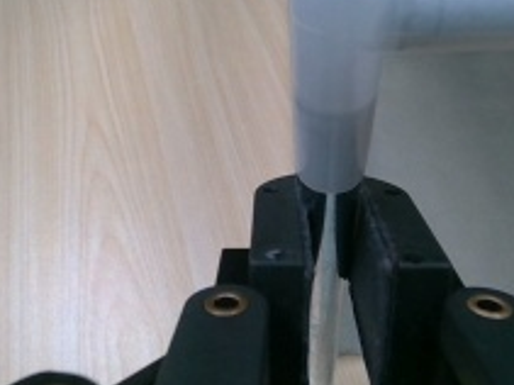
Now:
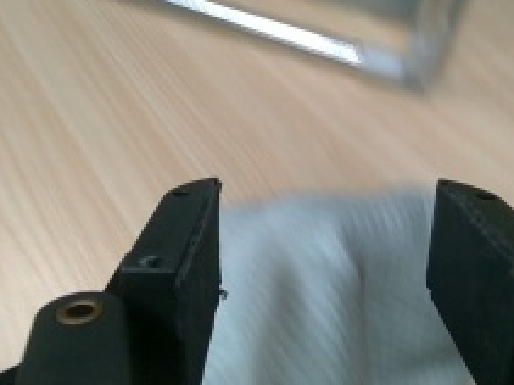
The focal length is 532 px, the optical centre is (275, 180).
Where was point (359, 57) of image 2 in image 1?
out of view
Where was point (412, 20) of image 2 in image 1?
out of view
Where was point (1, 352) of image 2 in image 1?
out of view
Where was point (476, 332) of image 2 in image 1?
on the gripper
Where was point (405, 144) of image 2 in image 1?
out of view
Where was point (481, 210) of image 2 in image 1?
on the gripper
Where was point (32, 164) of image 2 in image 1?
out of view
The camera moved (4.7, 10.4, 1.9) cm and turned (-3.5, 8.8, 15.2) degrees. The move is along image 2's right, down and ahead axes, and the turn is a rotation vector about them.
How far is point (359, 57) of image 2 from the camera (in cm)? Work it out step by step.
In image 1: out of view, so can't triangulate
Estimated depth ≈ 21.4 cm
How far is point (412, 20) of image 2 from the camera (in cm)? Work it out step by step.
In image 1: out of view, so can't triangulate
Estimated depth ≈ 22.2 cm
